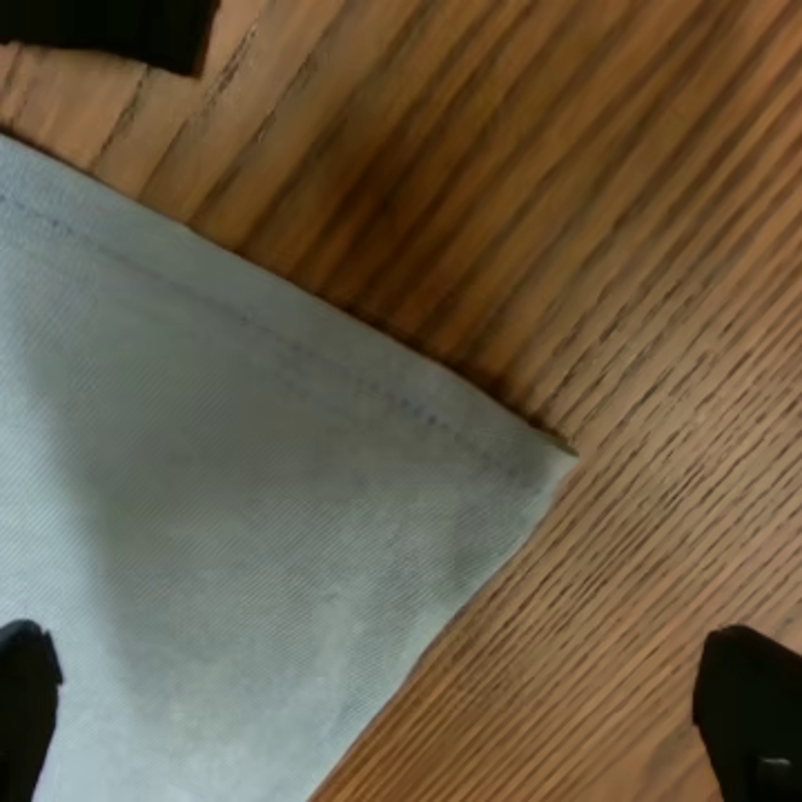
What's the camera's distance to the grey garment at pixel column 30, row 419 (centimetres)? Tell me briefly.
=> Maybe 12.8 cm.
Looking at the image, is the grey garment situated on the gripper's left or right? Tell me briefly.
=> Left, judging by the image.
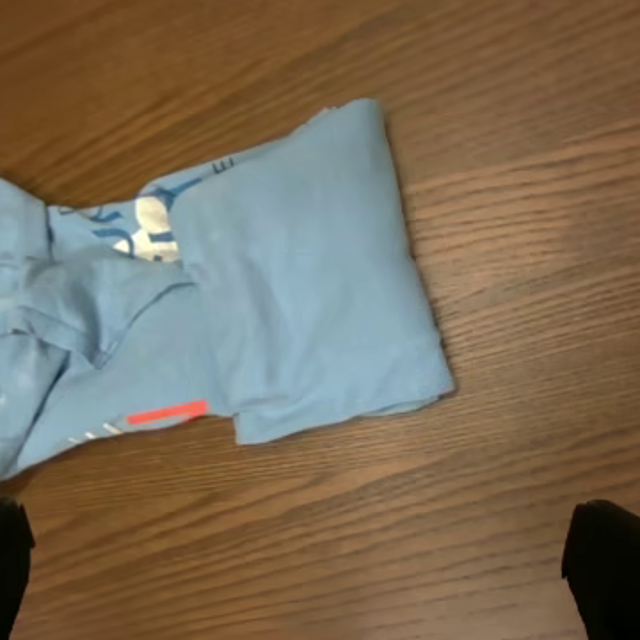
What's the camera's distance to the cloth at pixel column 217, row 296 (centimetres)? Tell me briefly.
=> Maybe 34.9 cm.
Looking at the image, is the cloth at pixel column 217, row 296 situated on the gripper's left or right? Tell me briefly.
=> Left, judging by the image.
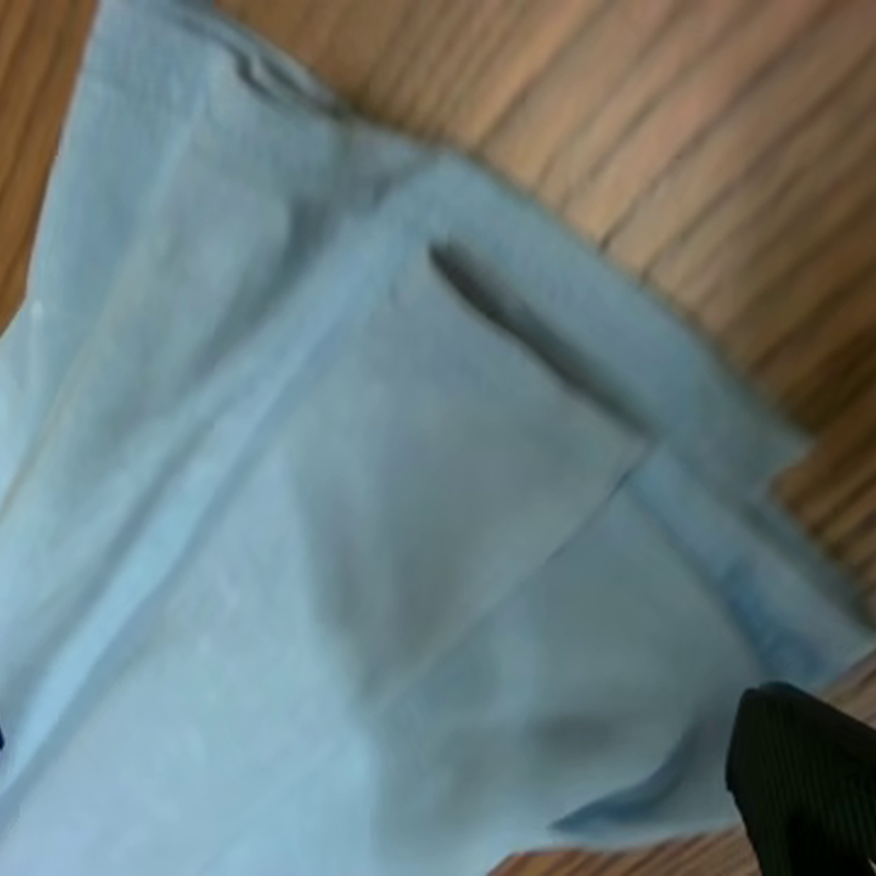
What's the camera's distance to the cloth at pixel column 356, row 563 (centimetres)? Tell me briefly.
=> Maybe 16.7 cm.
